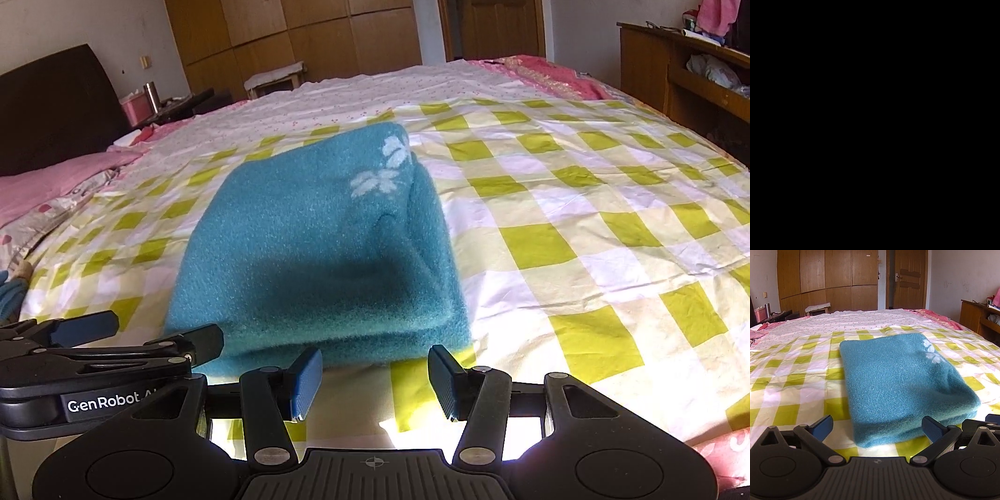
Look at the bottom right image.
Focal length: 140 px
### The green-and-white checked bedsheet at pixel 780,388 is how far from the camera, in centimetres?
I'd say 29.5 cm.

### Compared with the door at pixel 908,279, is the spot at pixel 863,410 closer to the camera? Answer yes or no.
yes

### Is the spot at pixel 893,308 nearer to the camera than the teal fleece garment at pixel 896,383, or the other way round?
It looks like the teal fleece garment at pixel 896,383 is nearer.

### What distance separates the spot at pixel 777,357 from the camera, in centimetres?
The spot at pixel 777,357 sits about 42.6 cm away.

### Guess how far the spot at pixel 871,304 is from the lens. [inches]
It's roughly 87.1 in from the lens.

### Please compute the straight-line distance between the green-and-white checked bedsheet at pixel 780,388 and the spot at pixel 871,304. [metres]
It comes to 2.283 m.

